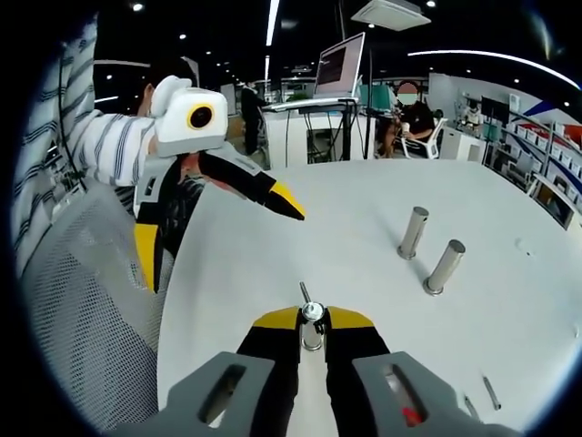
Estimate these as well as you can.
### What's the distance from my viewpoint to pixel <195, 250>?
Somewhere near 242 mm.

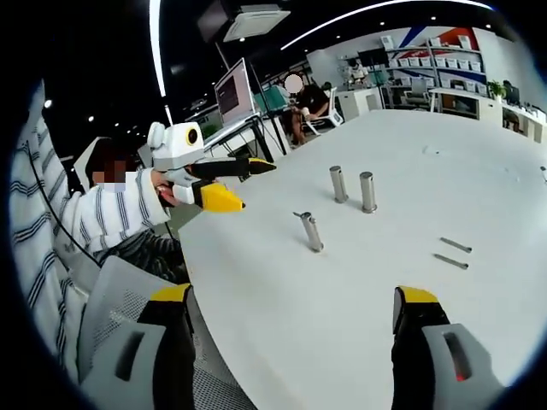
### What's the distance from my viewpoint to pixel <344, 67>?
Somewhere near 3923 mm.

